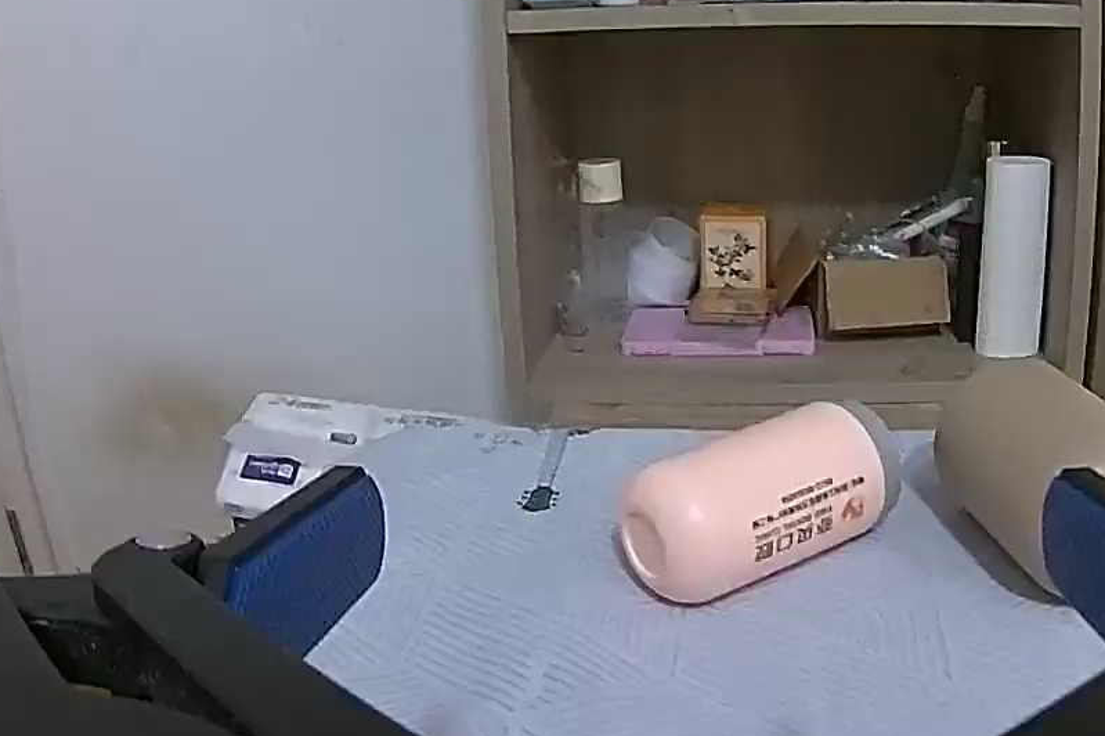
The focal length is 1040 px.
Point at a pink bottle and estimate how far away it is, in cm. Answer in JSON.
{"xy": [723, 515], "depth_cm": 38.6}
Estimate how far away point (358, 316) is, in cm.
123.0
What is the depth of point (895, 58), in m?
1.05
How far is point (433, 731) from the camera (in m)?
0.32
